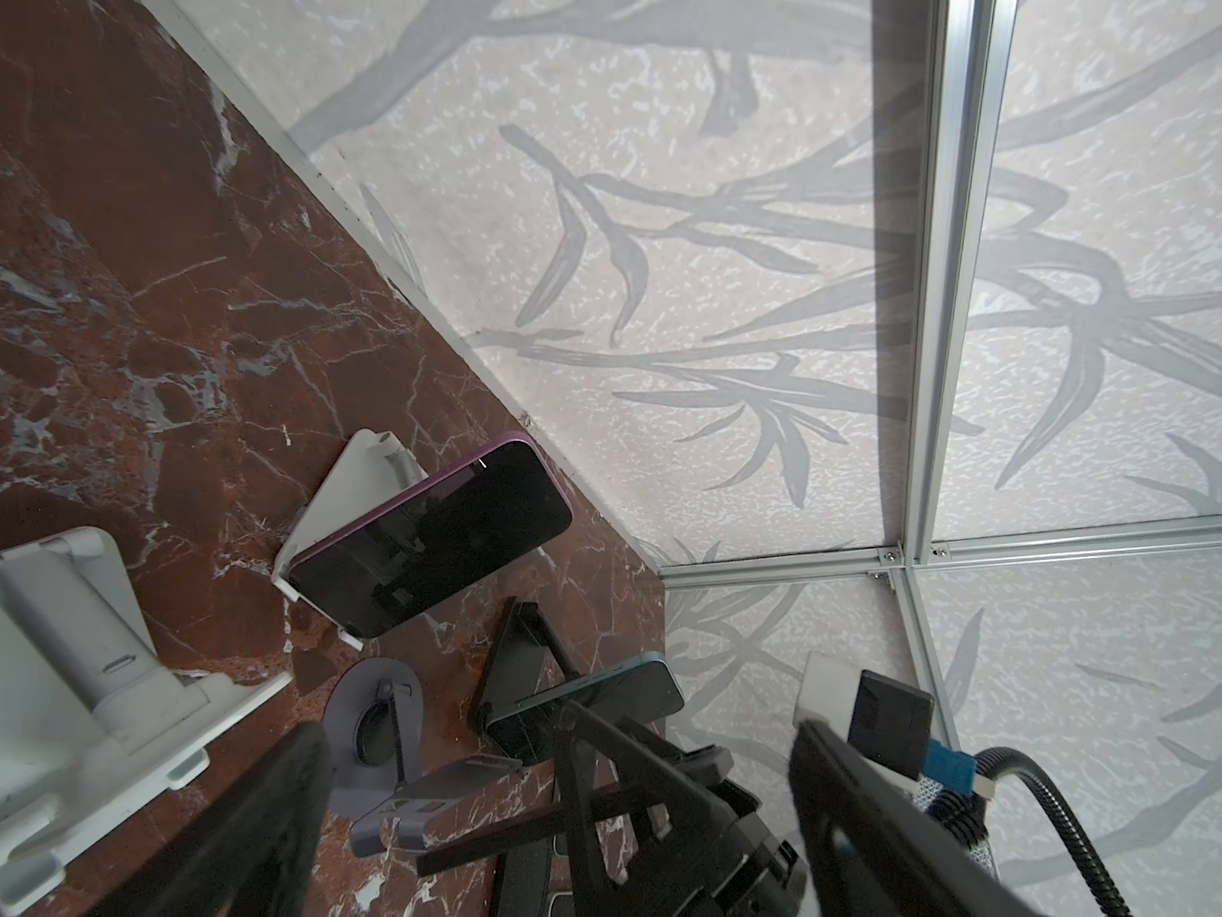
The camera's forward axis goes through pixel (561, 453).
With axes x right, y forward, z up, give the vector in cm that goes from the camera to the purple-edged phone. (-4.3, 27.5, -2.8)
